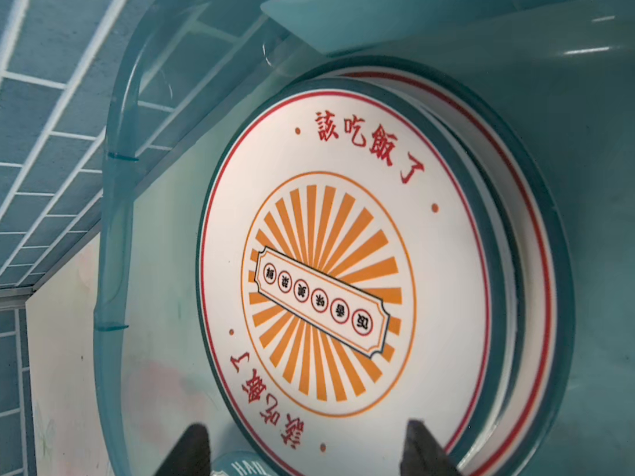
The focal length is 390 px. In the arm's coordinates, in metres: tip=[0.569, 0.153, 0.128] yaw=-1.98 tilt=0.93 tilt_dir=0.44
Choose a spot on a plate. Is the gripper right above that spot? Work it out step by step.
Plate: at (353, 302)
Spot straight below the gripper: (429, 375)
Gap right in the image ≈ -0.038 m
Gap up in the image ≈ 0.022 m
Image right, in the arm's axes = (cos(yaw), sin(yaw)) = (cos(-1.98), sin(-1.98)) = (-0.398, -0.917)
Image up, in the arm's axes = (-sin(yaw), cos(yaw)) = (0.917, -0.398)
Move = gap right · image right + gap up · image up = -0.038 · (-0.398, -0.917) + 0.022 · (0.917, -0.398) = (0.035, 0.026) m
Target = tip + move = (0.569, 0.153) + (0.035, 0.026) = (0.604, 0.179) m
Length of the move = √(0.035² + 0.026²) = 0.044 m
Lined up (within 0.02 m)? 0.044 ≥ 0.02, so no
